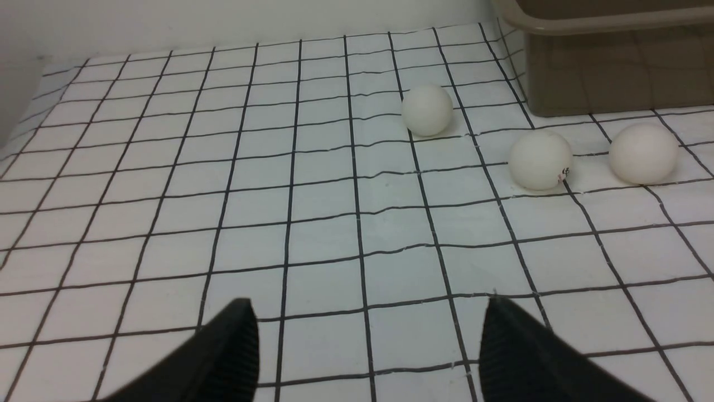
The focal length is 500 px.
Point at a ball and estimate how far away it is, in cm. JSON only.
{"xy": [427, 105], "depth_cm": 38.5}
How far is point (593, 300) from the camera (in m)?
0.277
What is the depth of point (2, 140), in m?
0.465
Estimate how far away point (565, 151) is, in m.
0.326
